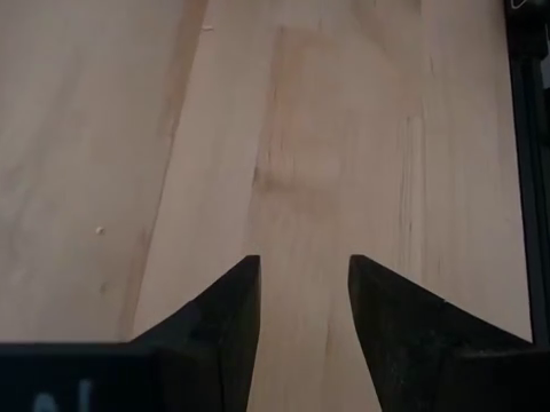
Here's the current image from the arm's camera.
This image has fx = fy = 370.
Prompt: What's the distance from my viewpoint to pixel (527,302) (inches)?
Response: 7.3 inches

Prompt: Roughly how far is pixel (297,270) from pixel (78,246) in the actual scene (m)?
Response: 0.107 meters

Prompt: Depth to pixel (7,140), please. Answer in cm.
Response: 19.3 centimeters

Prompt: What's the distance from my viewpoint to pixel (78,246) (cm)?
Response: 17.9 centimeters

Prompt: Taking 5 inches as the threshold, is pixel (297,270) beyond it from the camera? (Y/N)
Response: Y

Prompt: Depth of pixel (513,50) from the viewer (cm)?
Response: 23.4 centimeters

